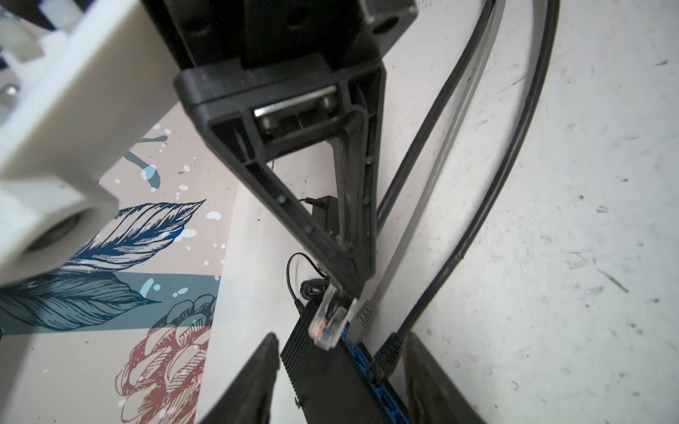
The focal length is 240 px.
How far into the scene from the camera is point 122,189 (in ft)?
1.367

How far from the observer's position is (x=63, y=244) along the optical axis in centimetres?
8.7

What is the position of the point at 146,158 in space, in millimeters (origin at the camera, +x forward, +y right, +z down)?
(445, -358, -84)

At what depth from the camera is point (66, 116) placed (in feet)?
0.220

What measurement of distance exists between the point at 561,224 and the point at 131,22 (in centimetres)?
19.2

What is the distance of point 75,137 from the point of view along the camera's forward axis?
0.241ft

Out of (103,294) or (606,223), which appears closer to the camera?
(606,223)

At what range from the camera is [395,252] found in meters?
0.194

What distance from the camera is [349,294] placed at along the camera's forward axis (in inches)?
3.96

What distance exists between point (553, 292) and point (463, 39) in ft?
0.609

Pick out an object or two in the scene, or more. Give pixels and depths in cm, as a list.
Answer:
- plug (328, 322): 9.9 cm
- switch (322, 370): 18.6 cm

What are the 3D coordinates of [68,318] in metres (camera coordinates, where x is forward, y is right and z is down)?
(0.352, -0.398, 0.155)

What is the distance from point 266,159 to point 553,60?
185 mm

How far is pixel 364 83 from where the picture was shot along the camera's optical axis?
8.4 centimetres

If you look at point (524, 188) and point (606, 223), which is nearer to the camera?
point (606, 223)

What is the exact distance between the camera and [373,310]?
0.181 meters

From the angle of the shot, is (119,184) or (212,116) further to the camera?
(119,184)

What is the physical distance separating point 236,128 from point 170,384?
530mm
